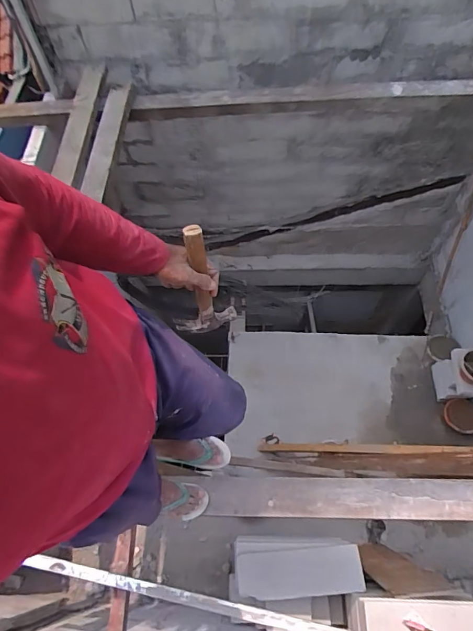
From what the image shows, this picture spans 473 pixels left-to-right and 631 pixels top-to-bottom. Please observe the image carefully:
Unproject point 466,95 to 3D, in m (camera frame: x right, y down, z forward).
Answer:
(1.233, -1.179, 2.237)

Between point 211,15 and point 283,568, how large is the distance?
9.434 ft

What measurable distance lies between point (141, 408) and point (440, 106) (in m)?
2.626

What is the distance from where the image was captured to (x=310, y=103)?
228.0cm

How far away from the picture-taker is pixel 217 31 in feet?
7.554

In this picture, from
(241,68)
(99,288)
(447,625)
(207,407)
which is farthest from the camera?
(241,68)

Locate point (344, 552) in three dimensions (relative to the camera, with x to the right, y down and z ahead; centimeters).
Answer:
(53.0, 116.8, 205.9)

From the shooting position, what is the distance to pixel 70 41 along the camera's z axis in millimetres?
2366

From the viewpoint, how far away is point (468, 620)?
5.480ft

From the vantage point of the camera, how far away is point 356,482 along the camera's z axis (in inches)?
53.27

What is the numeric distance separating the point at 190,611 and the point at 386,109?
310.7cm

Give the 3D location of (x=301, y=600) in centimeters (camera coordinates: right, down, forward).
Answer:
(30.5, 134.8, 197.1)

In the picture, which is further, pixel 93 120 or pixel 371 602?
pixel 93 120

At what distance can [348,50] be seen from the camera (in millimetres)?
2452

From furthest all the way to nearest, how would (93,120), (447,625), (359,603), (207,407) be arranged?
(93,120) > (359,603) > (447,625) > (207,407)

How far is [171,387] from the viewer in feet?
2.307

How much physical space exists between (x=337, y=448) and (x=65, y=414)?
8.071ft

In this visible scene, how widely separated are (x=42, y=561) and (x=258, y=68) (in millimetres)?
2653

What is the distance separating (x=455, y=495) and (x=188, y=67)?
2570mm

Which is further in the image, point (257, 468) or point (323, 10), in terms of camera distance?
point (323, 10)

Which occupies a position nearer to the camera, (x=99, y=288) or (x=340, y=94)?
(x=99, y=288)

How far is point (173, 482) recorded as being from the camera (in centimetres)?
135.0

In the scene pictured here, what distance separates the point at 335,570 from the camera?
1.949 m
